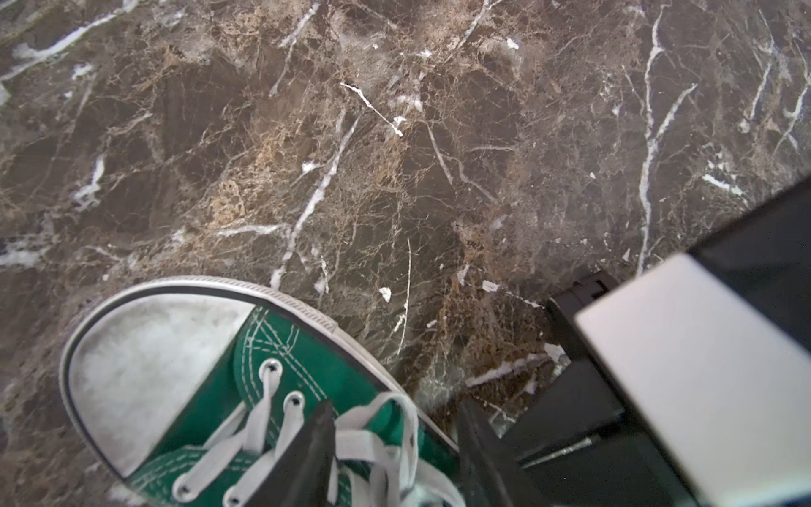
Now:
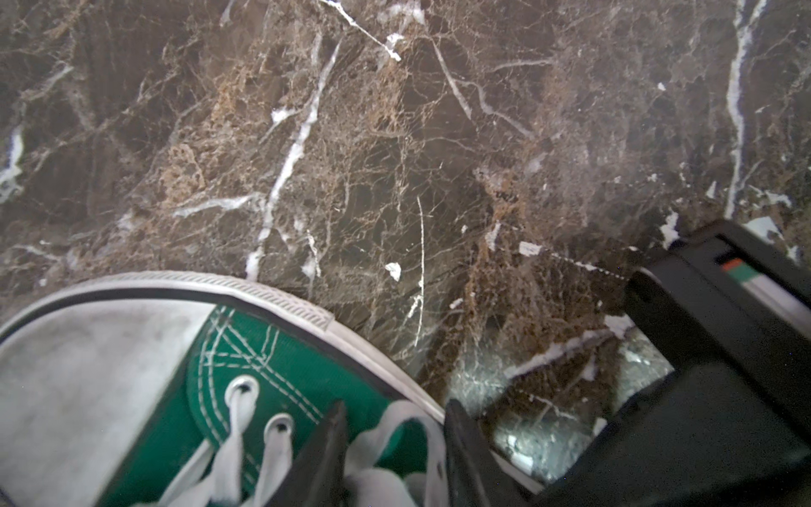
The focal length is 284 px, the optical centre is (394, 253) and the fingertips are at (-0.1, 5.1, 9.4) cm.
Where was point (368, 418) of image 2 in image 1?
[361, 401]
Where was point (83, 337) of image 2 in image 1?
[162, 318]
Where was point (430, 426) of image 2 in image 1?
[407, 407]
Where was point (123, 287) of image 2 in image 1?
[191, 285]
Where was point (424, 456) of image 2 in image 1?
[400, 430]
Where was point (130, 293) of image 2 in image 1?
[196, 289]
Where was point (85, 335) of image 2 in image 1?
[164, 317]
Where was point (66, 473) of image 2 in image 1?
[141, 416]
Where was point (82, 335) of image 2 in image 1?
[162, 316]
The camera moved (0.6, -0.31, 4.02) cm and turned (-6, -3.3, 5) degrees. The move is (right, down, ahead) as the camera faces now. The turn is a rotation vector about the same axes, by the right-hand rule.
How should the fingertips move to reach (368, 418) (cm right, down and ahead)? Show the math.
Same point in image 1: (361, 401)
Lens distortion: small
Corrected for the turn = (361, 401) rotated by (6, 3.3, -5) degrees = (390, 366)
Parallax in y = 366 - 418 = -52 px
Pixels from centre = 366 - 253 = 113 px
Depth = (focal length * move down - pixels from centre * move ahead) / parallax = (284 * (-0.31) - 113 * 4.02) / (-52) = (-88.04 - 454.26) / (-52) = -542.3 / (-52) = 10.4 cm
Right of the camera: about -0.9 cm
Down from the camera: about 5.7 cm
Offset = (right, down, depth) - fingertips = (-0.9, 5.7, 10.4) - (-0.1, 5.1, 9.4) = (-0.8, 0.6, 1.0) cm
Would closing now pinch that exact spot? maybe
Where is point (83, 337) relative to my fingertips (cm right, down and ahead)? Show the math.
Same point in image 1: (162, 318)
Lens distortion: small
Corrected for the turn = (162, 318) rotated by (6, 3.3, -5) degrees = (197, 303)
Parallax in x = 197 - 83 = 114 px
Pixels from centre = 197 - 394 = -197 px
Depth = (focal length * move right - pixels from centre * move ahead) / parallax = (284 * 0.6 - (-197) * 4.02) / 114 = (170.4 - (-791.94)) / 114 = 962.34 / 114 = 8.4 cm
Right of the camera = (x - centre x) * depth / focal length = (83 - 394) * 8.4 / 284 = -9.2 cm
Down from the camera = (y - centre y) * depth / focal length = (337 - 253) * 8.4 / 284 = 2.5 cm
Offset = (right, down, depth) - fingertips = (-9.2, 2.5, 8.4) - (-0.1, 5.1, 9.4) = (-9.1, -2.6, -1.0) cm
Would closing now pinch that exact spot? no
